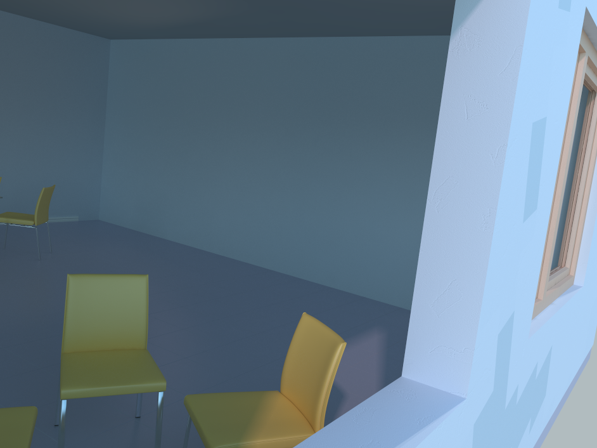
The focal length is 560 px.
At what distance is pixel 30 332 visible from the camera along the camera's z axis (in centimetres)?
360

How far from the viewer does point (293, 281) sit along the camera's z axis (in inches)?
225

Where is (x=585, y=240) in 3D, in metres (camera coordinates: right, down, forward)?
(1.75, 0.10, 3.39)

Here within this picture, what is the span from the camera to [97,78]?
7668 millimetres

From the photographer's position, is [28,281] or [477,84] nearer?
[477,84]

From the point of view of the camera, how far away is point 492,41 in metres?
1.49

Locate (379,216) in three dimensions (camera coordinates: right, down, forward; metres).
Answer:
(0.76, -0.07, 5.30)

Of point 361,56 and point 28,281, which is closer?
point 28,281

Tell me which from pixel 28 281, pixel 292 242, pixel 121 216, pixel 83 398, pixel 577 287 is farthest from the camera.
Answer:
pixel 121 216

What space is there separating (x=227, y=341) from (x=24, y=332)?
128 cm

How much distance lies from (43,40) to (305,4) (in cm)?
403

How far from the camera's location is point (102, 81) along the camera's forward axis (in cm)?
774

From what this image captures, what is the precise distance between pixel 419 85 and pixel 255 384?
3.26 metres

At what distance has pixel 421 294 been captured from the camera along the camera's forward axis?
5.37ft

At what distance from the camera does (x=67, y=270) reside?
17.0 feet

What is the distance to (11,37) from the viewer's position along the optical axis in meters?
6.65

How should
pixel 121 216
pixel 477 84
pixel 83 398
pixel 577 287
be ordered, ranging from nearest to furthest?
pixel 477 84
pixel 83 398
pixel 577 287
pixel 121 216

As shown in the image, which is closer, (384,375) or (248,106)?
(384,375)

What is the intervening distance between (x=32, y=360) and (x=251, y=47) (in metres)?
4.29

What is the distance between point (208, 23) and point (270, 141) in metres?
1.36

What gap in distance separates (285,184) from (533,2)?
15.0ft

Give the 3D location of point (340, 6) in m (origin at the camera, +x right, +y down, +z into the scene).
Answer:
(0.34, -1.74, 4.49)

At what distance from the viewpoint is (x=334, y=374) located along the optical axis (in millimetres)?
1968
